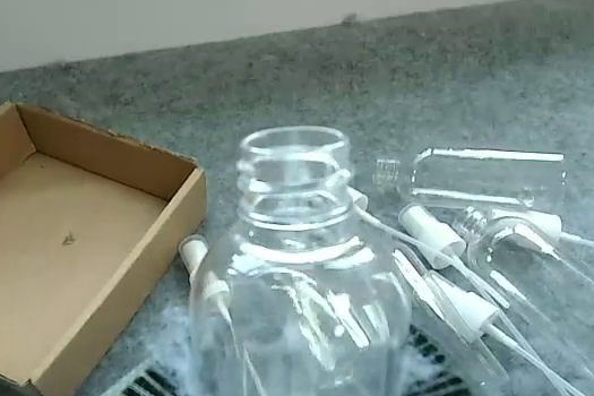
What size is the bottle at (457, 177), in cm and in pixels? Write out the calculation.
True size ~ 12.9 cm
Endpoints: (373, 174), (564, 182)
Size in pixels = sqrt((564 - 373)**2 + (182 - 174)**2) = 191 px
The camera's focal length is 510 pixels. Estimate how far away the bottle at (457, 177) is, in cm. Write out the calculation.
Depth = focal length * true size / size in pixels = 510 * 12.9 / 191 = 34.4 cm
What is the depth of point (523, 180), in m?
0.35
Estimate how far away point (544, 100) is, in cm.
40.5
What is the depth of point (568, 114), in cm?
39.4
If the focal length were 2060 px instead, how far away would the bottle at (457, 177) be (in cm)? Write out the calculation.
Depth = focal length * true size / size in pixels = 2060 * 12.9 / 191 = 139.1 cm
